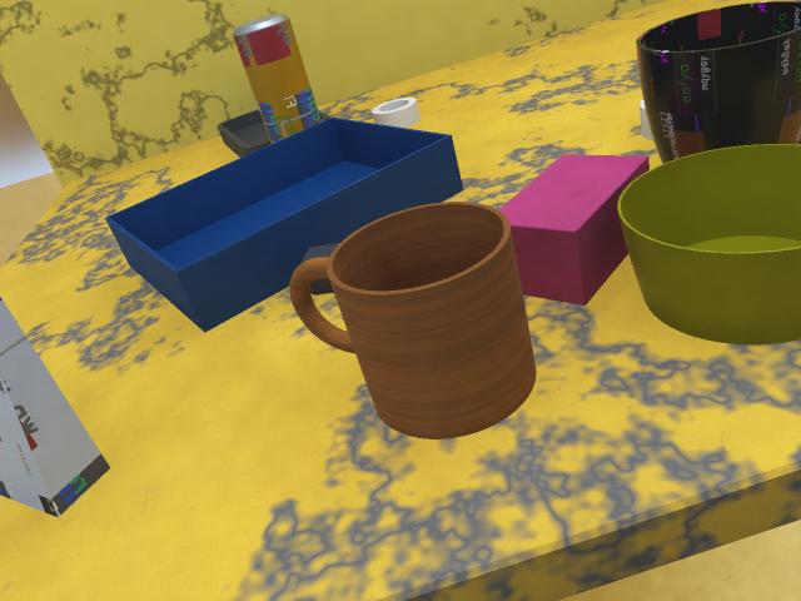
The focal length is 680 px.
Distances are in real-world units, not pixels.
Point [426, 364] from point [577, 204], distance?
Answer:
13 cm
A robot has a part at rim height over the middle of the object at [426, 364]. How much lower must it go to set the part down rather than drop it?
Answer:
7 cm
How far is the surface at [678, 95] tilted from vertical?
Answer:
4°
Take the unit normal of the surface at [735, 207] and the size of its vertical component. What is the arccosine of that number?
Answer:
79°
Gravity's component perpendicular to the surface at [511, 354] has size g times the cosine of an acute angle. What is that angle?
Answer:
90°
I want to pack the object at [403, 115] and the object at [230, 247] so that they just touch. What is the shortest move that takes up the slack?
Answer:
7 cm
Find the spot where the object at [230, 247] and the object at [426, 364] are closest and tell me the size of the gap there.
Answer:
10 cm
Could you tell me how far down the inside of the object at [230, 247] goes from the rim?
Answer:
4 cm
